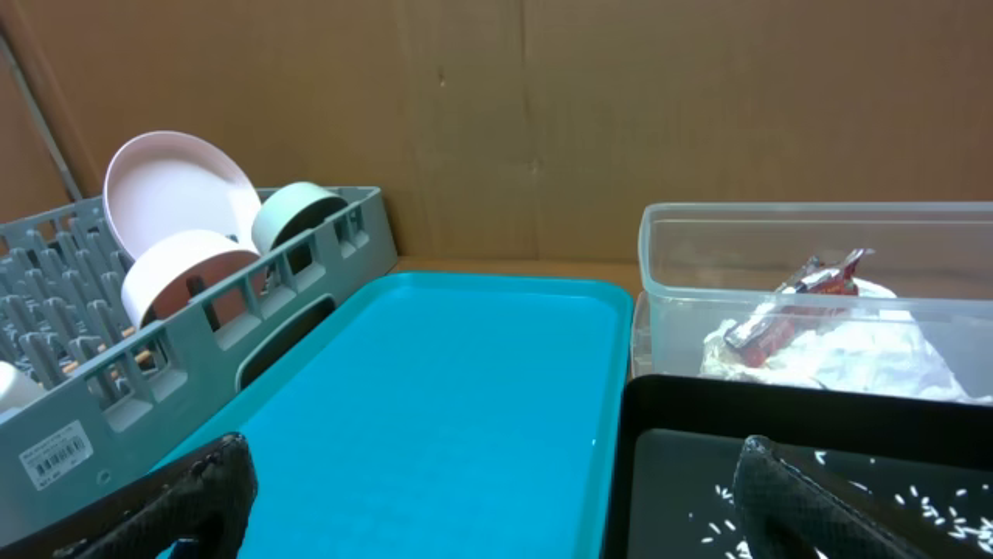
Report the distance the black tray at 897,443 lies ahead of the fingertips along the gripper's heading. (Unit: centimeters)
Close to 16.8 centimeters.
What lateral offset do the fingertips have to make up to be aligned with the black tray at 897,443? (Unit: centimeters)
Approximately 25.0 centimeters right.
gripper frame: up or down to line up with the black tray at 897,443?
Move down.
